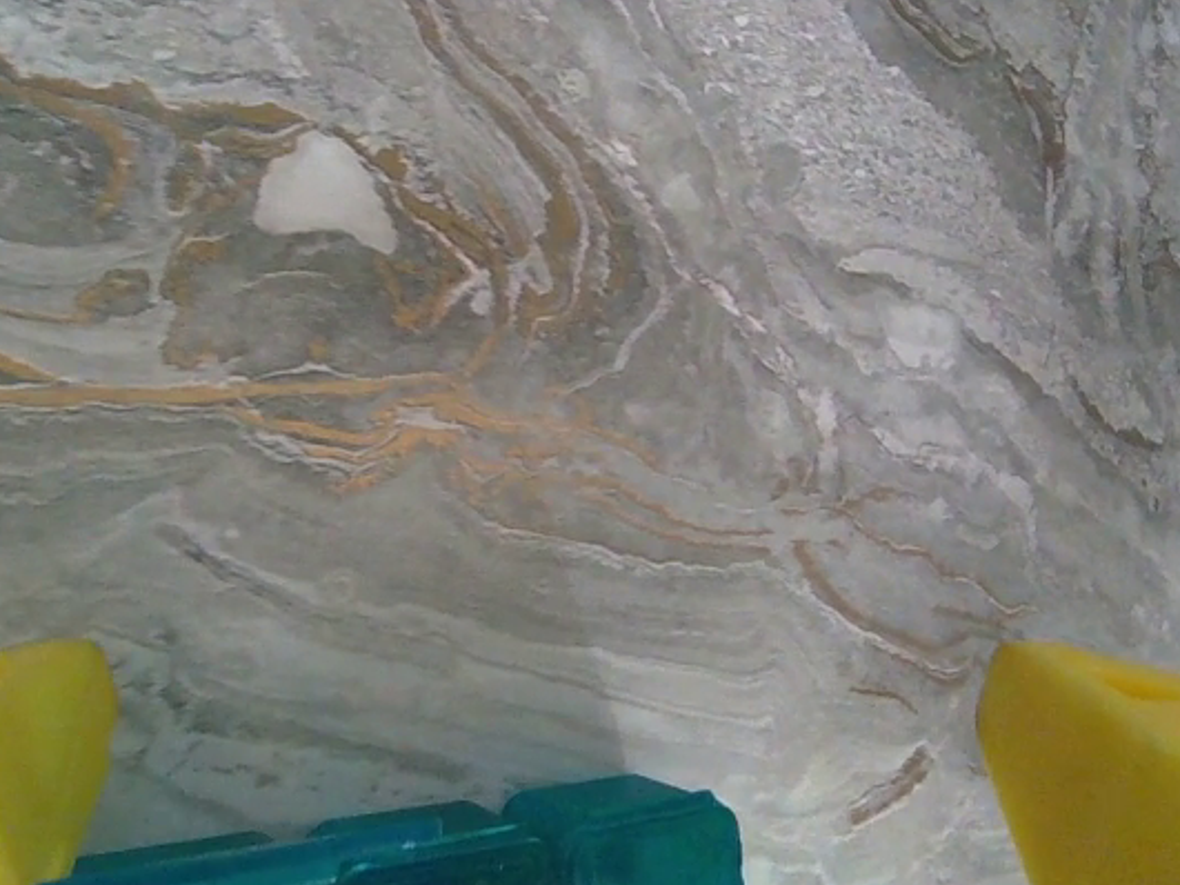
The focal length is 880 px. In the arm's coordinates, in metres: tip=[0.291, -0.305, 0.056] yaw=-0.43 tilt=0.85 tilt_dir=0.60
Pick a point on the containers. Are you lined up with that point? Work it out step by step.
Containers: pixel (481, 850)
Going straight down, the gripper lands at: (410, 664)
Gap right in the image ≈ 0.003 m
Gap up in the image ≈ -0.021 m
Image right, in the arm's axes = (cos(yaw), sin(yaw)) = (cos(-0.43), sin(-0.43)) = (0.909, -0.417)
Image up, in the arm's axes = (-sin(yaw), cos(yaw)) = (0.417, 0.909)
Move = gap right · image right + gap up · image up = 0.003 · (0.909, -0.417) + (-0.021) · (0.417, 0.909) = (-0.006, -0.020) m
New position = tip + move = (0.291, -0.305) + (-0.006, -0.020) = (0.285, -0.325) m
Length of the move = √((-0.006)² + (-0.020)²) = 0.021 m
Lined up (within 0.02 m)? 0.021 ≥ 0.02, so no
